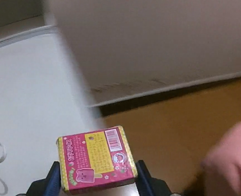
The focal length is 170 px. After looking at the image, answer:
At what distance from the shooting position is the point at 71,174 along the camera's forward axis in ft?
0.32

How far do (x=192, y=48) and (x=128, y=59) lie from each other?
1.485 ft

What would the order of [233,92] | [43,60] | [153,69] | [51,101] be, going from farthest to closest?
[233,92] > [153,69] > [43,60] > [51,101]

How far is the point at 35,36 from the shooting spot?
35.5 cm

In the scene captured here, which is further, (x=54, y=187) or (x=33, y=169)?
(x=33, y=169)

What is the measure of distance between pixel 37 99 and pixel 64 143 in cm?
11.5

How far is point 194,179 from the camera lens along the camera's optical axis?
782mm

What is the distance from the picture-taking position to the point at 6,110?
0.18m

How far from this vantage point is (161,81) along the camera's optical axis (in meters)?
1.08

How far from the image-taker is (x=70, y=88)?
0.718 ft

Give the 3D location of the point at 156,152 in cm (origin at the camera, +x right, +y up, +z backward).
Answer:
(20.5, -28.9, -89.2)

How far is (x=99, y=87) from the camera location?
35.58 inches

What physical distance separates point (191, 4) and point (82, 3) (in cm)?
57.6

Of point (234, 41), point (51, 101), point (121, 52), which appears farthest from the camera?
point (234, 41)

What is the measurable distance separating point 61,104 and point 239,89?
6.089ft

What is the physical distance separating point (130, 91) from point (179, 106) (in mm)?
404

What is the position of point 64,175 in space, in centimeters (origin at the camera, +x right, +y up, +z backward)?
(-3.5, -4.9, -9.6)

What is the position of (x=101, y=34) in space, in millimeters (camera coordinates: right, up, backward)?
(-76, 277, -710)

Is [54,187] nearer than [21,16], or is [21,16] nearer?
[54,187]

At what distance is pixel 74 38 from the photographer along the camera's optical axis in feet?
2.20

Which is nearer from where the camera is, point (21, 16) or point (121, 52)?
point (21, 16)

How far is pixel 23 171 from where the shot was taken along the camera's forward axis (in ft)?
0.43

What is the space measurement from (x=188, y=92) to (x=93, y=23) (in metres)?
0.94
